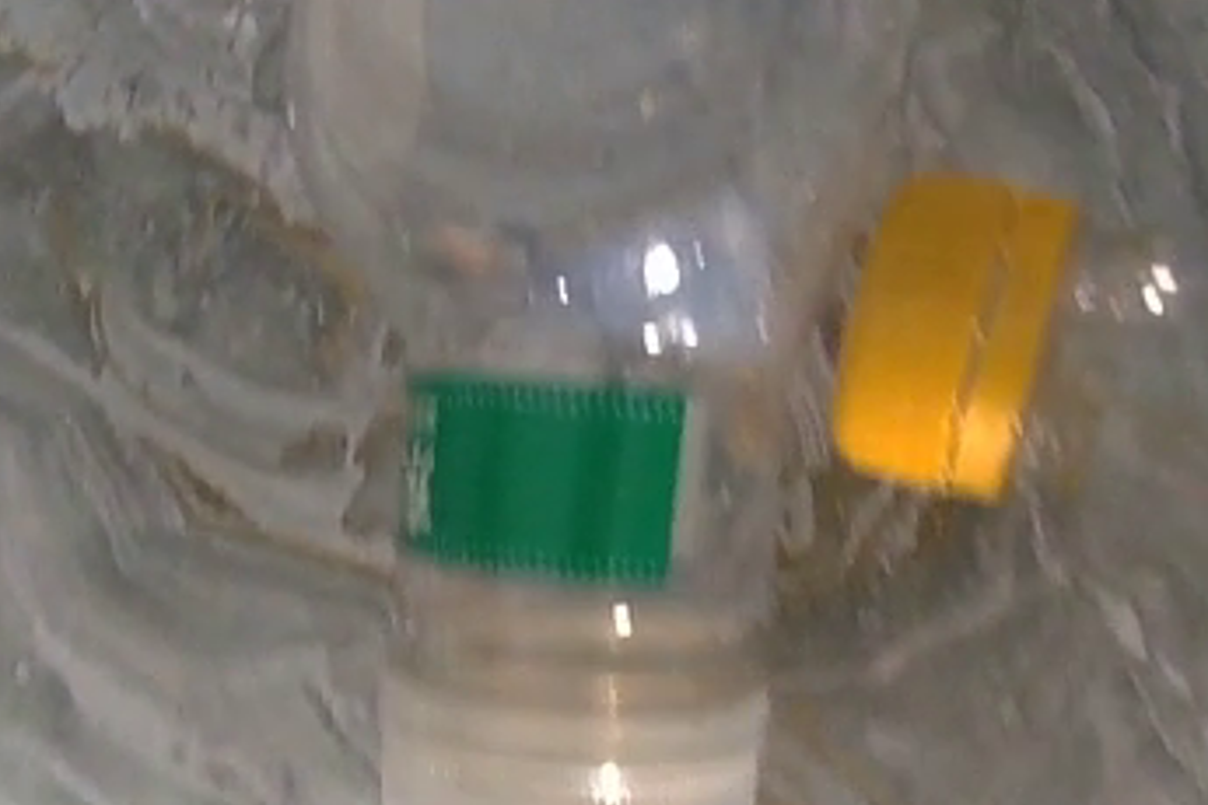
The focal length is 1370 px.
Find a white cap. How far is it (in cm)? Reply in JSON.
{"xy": [628, 803], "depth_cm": 13.1}
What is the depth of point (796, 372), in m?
0.169
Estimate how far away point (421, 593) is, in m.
0.135
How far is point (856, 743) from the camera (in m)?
0.168
